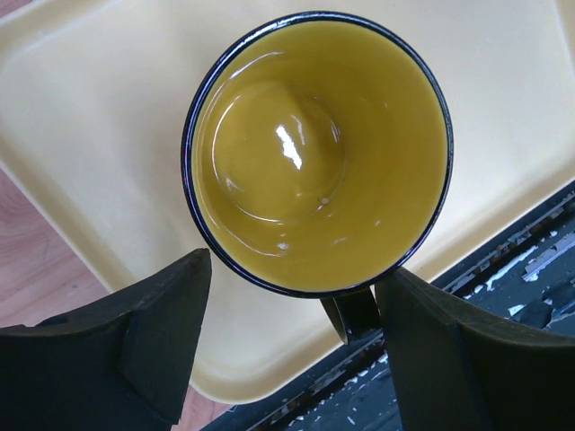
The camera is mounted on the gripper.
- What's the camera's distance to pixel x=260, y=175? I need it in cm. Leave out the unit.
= 18.2
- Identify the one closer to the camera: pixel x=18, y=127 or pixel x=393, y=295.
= pixel x=393, y=295
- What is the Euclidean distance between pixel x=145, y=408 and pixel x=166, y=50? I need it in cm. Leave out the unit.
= 15.1
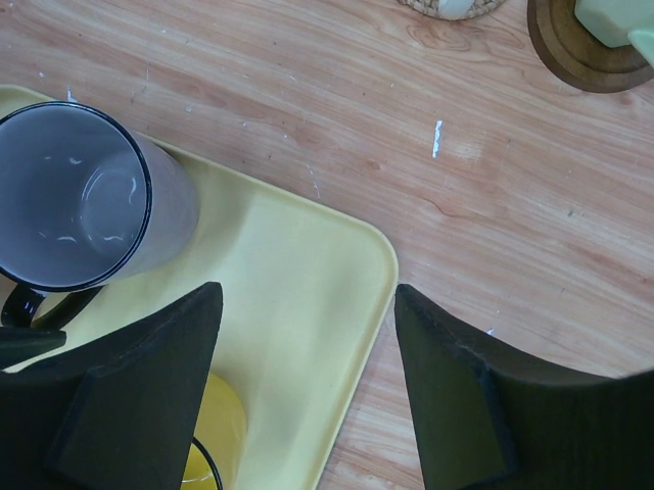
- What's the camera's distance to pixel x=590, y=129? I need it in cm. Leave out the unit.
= 27.5
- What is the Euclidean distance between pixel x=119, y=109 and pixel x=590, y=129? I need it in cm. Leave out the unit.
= 32.7
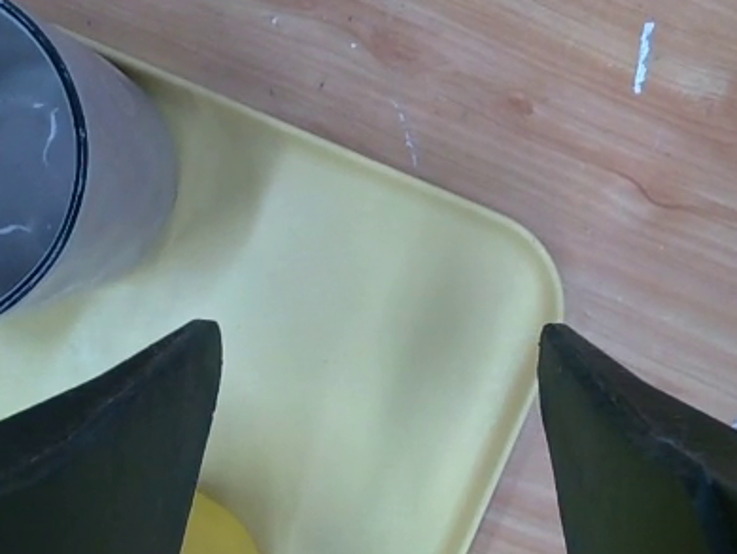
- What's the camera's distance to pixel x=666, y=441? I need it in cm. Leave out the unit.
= 8.6
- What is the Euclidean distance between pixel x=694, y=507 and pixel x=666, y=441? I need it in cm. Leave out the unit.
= 1.6
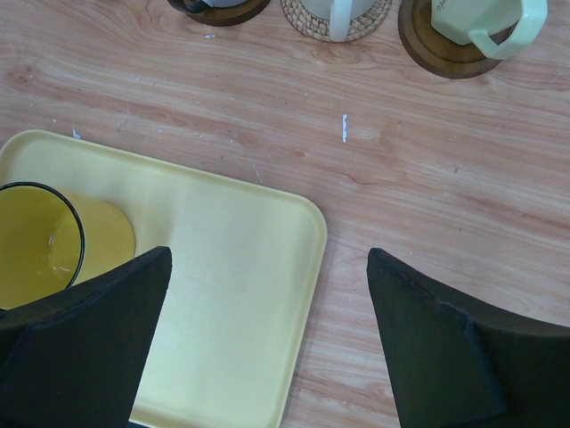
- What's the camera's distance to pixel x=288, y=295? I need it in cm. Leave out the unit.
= 30.2
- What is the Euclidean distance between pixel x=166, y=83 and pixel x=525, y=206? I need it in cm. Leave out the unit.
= 34.8
